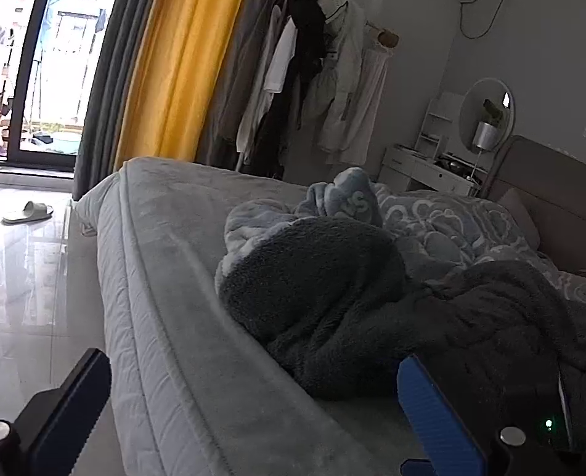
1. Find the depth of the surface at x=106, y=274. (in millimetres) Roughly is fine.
752 millimeters
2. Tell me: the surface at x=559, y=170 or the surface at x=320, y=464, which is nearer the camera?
The surface at x=320, y=464
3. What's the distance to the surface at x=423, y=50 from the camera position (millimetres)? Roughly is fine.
2402 millimeters
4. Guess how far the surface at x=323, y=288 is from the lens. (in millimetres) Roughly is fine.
423 millimeters
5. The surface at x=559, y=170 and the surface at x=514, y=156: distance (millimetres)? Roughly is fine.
319 millimeters
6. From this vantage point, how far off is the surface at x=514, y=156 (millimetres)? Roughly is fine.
2002 millimeters
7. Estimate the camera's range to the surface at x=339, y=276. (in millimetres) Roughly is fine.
430 millimeters
